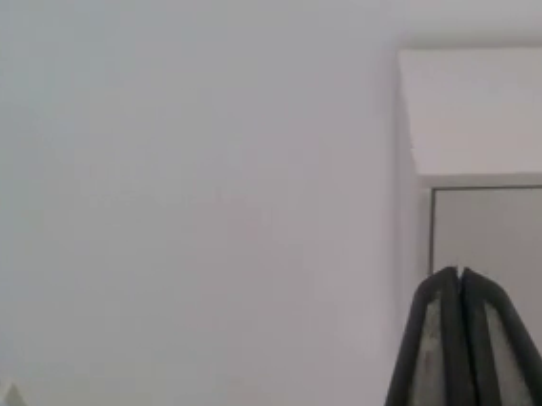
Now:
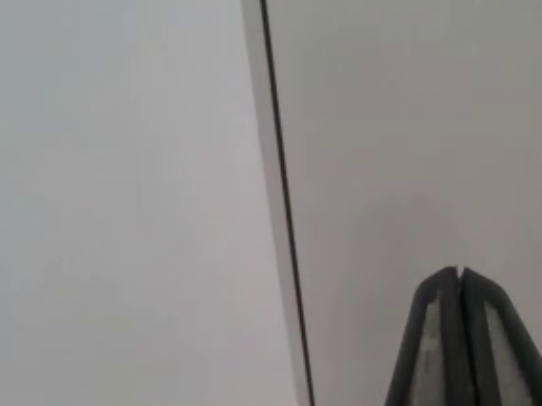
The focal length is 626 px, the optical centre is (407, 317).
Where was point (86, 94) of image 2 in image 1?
[259, 247]
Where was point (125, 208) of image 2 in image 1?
[274, 323]
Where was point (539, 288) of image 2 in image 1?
out of view
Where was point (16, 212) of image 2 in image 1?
[192, 323]
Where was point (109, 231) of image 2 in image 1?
[260, 338]
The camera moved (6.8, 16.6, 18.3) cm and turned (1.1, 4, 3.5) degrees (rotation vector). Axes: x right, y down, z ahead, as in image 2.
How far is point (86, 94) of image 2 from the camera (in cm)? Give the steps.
Same point in image 1: (259, 247)
Lens distortion: small
Without the rotation = (259, 247) rotated by (-1.1, -4, -3.5) degrees = (209, 269)
Parallax in y = 269 − 94 = 175 px
Pixels from centre = 269 − 317 = -48 px
Depth = (focal length × move down − pixels from centre × move ahead) / parallax = (626 × 16.6 − (-48) × 18.3) / 175 = (10391.6 − (-878.4)) / 175 = 11270 / 175 = 64.4 cm
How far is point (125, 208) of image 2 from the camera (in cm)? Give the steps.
Same point in image 1: (274, 323)
Lens distortion: small
Without the rotation = (274, 323) rotated by (-1.1, -4, -3.5) degrees = (229, 345)
Parallax in y = 345 − 208 = 137 px
Pixels from centre = 345 − 317 = 28 px
Depth = (focal length × move down − pixels from centre × move ahead) / parallax = (626 × 16.6 − 28 × 18.3) / 137 = (10391.6 − 512.4) / 137 = 9879.2 / 137 = 72.1 cm
